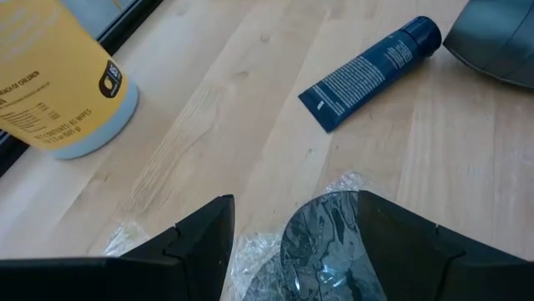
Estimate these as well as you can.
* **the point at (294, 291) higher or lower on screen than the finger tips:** lower
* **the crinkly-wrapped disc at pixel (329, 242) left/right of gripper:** right
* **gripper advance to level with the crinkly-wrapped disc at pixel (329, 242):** 1.7 cm
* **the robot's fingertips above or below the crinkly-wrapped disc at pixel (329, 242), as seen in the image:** above
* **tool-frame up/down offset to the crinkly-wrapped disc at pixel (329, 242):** down: 3.4 cm
